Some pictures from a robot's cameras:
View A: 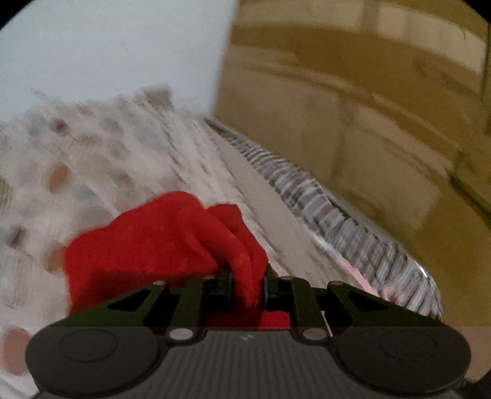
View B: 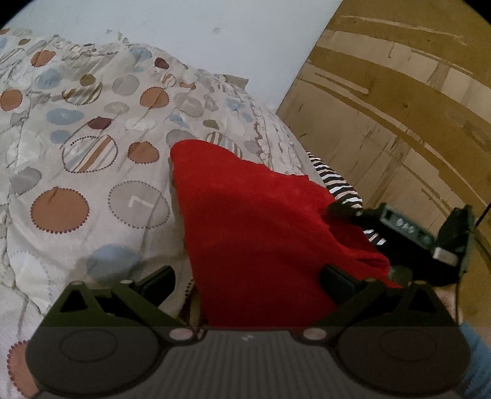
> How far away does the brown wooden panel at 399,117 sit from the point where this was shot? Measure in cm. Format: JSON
{"value_cm": 69.2}
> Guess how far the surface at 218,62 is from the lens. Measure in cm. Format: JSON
{"value_cm": 109.5}
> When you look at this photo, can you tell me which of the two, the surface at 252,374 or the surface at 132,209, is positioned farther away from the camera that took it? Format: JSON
{"value": "surface at 132,209"}
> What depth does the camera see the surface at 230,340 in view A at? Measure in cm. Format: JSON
{"value_cm": 5.6}
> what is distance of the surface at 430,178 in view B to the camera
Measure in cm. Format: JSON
{"value_cm": 58.7}
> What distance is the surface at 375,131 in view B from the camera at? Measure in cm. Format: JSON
{"value_cm": 79.6}
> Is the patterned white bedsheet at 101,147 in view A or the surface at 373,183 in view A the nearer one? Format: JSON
{"value": "patterned white bedsheet at 101,147 in view A"}
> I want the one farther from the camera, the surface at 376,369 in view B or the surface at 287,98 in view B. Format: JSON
{"value": "surface at 287,98 in view B"}
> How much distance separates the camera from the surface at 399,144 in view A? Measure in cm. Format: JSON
{"value_cm": 55.4}
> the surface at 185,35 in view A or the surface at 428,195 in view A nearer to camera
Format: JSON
{"value": "surface at 428,195 in view A"}
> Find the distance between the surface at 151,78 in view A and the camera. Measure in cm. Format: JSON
{"value_cm": 101.2}
